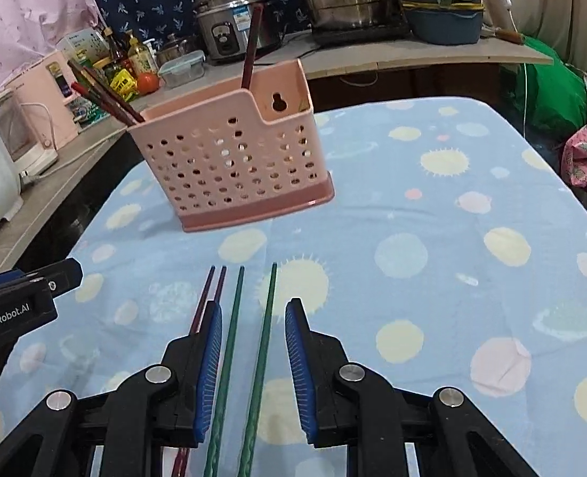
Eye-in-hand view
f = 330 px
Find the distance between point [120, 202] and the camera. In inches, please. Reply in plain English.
The distance from the camera to point [120, 202] is 19.2 in.
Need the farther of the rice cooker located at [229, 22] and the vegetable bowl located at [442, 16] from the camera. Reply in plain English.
Between the rice cooker located at [229, 22] and the vegetable bowl located at [442, 16], the one lying at greater depth is the rice cooker.
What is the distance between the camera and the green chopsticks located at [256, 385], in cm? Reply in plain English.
Looking through the camera, the green chopsticks located at [256, 385] is about 22.2 cm away.
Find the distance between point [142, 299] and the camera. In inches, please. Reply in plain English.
From where the picture was taken, point [142, 299] is about 12.3 in away.
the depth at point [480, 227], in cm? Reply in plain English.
Relative to the camera, point [480, 227] sits at a depth of 27.3 cm.
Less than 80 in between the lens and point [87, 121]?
yes
